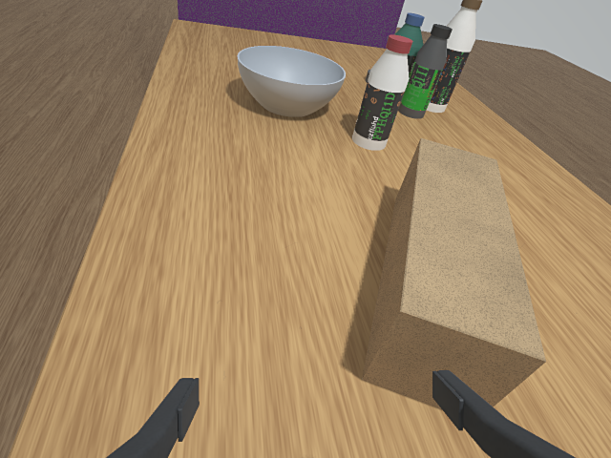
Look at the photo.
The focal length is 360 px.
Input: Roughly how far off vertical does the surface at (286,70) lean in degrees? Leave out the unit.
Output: 31
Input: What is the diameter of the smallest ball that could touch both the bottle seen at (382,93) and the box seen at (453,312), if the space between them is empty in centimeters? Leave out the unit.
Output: 11.7
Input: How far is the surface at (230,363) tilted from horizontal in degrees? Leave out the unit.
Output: 0
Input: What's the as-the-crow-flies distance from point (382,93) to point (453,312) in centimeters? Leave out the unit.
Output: 34.2
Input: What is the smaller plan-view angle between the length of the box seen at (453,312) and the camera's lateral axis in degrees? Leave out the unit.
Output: 73
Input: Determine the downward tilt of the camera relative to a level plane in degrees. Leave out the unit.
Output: 40
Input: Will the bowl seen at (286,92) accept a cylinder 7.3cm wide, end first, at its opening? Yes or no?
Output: Yes
